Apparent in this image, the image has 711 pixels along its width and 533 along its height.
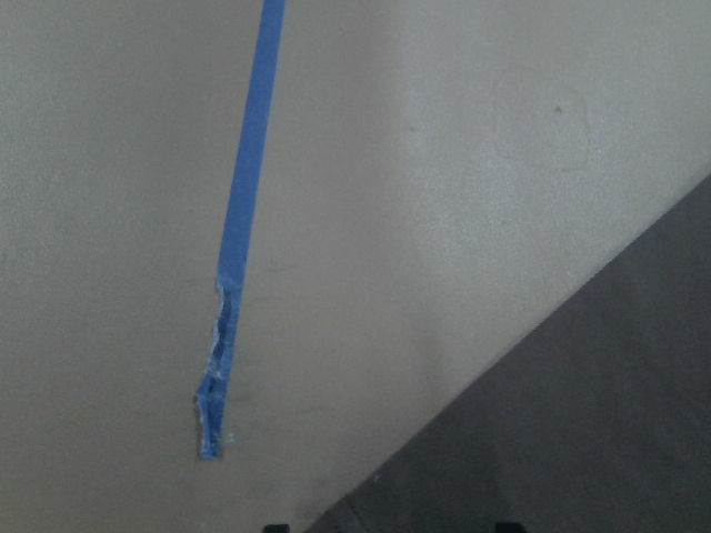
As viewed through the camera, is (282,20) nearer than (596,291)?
No

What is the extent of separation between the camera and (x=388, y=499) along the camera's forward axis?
0.159 meters

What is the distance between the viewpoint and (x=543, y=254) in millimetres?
189

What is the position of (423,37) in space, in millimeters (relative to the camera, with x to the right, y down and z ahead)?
(29, -100, 223)

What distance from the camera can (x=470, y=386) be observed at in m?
0.172

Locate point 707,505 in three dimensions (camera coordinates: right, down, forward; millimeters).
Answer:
(110, 74, 161)

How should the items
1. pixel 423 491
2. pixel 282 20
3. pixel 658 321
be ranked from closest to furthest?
1. pixel 423 491
2. pixel 658 321
3. pixel 282 20

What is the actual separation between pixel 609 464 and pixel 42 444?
0.589 ft

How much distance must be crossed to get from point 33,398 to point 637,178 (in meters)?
0.230

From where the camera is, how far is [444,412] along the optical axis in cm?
16.8

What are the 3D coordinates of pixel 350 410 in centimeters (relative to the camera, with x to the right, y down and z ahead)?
(-0.2, 4.6, 16.8)

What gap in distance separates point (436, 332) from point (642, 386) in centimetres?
7.1

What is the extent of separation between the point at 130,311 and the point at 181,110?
0.084 m

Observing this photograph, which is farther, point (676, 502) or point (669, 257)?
point (669, 257)

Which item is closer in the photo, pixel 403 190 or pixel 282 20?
pixel 403 190

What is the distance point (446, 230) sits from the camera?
19.1cm

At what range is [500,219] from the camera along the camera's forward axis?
0.635 ft

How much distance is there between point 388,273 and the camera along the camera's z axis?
185 millimetres

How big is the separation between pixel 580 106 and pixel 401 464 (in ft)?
0.520

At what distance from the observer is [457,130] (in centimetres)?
20.7

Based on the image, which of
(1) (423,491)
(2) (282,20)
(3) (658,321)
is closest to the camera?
(1) (423,491)

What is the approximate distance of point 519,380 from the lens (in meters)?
0.173

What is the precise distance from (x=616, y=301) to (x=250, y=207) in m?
0.136
